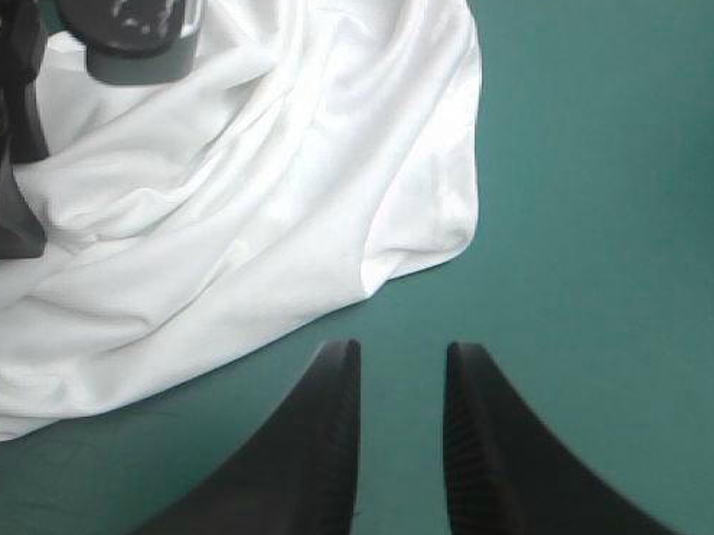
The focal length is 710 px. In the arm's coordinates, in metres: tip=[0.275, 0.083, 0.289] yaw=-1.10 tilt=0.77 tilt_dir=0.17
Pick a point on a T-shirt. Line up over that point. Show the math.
T-shirt: pixel (253, 180)
Going straight down, the gripper lands at: (260, 442)
Error right in the image: about -0.014 m
Error up in the image: about 0.117 m
Image right, in the arm's axes = (cos(yaw), sin(yaw)) = (cos(-1.10), sin(-1.10)) = (0.454, -0.891)
Image up, in the arm's axes = (-sin(yaw), cos(yaw)) = (0.891, 0.454)
Move = error right * image right + error up * image up = -0.014 * (0.454, -0.891) + 0.117 * (0.891, 0.454) = (0.098, 0.066) m
Goal = tip + move = (0.275, 0.083) + (0.098, 0.066) = (0.373, 0.149) m
Length of the move = sqrt(0.098^2 + 0.066^2) = 0.118 m
Lined up before moving (within 0.02 m)? 0.118 >= 0.02, so no
